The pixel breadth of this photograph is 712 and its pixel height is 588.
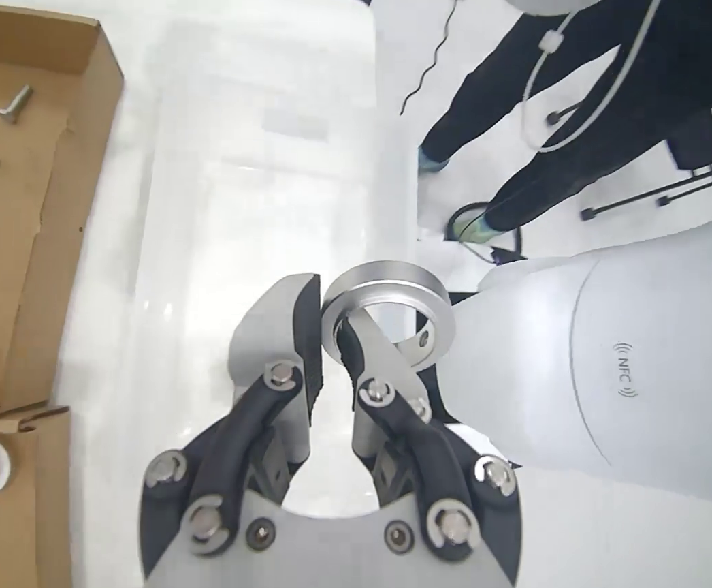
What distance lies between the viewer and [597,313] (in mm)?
258

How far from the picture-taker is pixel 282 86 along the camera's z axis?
35.9 cm

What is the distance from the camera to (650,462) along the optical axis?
228 mm

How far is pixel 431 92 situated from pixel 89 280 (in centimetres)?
147.3

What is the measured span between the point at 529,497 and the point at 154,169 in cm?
141.8

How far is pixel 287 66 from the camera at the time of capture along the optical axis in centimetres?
36.6

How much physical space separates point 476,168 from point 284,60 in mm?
1201

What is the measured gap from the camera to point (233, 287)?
1.003ft

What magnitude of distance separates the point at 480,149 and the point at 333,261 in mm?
1325

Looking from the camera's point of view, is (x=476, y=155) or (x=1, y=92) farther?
(x=476, y=155)

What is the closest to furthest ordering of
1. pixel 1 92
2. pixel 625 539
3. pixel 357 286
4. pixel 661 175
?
pixel 357 286 < pixel 1 92 < pixel 625 539 < pixel 661 175

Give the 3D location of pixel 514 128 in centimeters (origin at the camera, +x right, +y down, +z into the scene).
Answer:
(69.4, -72.6, 148.4)

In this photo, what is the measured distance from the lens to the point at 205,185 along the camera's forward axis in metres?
0.314

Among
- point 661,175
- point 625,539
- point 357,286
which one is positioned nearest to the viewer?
point 357,286

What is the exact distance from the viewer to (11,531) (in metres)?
0.211

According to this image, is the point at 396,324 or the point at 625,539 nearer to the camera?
the point at 396,324

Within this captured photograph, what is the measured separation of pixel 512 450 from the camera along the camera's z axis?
1.059ft

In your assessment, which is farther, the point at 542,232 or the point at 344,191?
the point at 542,232

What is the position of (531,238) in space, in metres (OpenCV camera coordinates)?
(0.703, -0.223, 1.361)

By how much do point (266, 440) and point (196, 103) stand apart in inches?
14.63

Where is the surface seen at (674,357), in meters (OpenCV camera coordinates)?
(0.199, 0.039, 0.204)

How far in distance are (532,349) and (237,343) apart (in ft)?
0.916

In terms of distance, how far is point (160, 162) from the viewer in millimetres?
303
